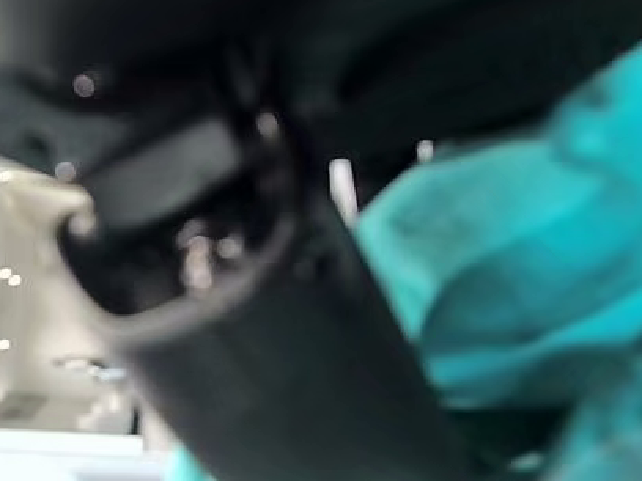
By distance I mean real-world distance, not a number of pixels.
Prompt: Tell me the distance between pixel (507, 453) and pixel (52, 172). Tell me briefly.
Response: Straight line: 8.3 cm.

Prompt: I want the one farther from the camera, pixel (598, 365) or pixel (600, 41). Answer in a sentence.
Response: Pixel (598, 365) is further.

Prompt: Camera distance of pixel (52, 172)? Tell me briefly.
Response: Looks like 5.8 cm.

